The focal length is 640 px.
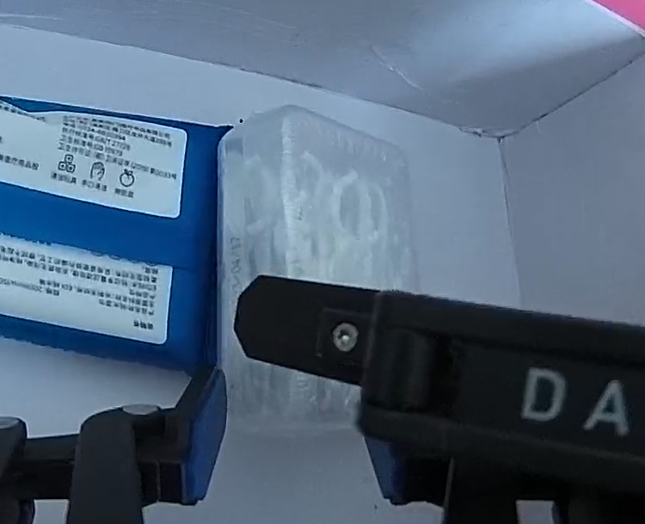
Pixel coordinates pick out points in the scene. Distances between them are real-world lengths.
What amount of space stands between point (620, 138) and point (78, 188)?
182mm

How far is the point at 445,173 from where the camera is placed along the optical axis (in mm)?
251

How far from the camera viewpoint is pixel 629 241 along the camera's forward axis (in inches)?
8.14

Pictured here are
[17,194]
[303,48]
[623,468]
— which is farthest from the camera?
[303,48]

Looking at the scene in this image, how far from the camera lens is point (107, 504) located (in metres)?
0.073

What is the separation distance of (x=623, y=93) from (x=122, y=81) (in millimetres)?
176

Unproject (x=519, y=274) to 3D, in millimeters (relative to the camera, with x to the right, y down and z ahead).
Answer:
(80, 6, 254)

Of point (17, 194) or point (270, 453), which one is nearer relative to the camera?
point (17, 194)

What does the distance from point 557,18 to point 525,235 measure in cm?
9.3

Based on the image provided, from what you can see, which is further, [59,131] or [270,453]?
[270,453]

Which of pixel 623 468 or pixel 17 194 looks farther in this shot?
pixel 17 194

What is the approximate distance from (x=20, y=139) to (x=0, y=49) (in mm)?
48

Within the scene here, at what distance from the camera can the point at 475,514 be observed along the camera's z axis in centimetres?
7.2

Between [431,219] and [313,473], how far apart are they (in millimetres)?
104

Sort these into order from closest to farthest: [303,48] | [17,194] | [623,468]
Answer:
1. [623,468]
2. [17,194]
3. [303,48]

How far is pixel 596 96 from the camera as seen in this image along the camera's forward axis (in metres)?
0.224

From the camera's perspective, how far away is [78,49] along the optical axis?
19.2cm

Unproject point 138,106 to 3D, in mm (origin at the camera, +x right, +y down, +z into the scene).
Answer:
(-59, -50, 197)

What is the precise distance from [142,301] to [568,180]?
16.4 cm

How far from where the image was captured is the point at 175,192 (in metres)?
0.179

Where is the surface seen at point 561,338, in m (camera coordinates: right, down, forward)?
(0.026, 0.008, 0.066)

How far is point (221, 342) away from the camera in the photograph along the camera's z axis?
6.80 inches

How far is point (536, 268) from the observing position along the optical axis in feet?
0.808
